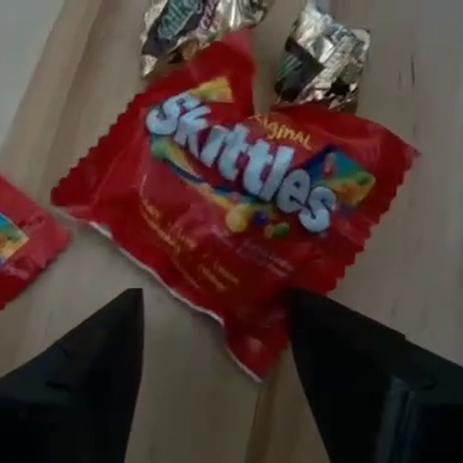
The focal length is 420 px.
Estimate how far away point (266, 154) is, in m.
0.093
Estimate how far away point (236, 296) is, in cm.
10.1
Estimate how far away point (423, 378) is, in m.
0.060
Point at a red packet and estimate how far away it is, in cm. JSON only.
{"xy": [241, 187], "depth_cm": 9.6}
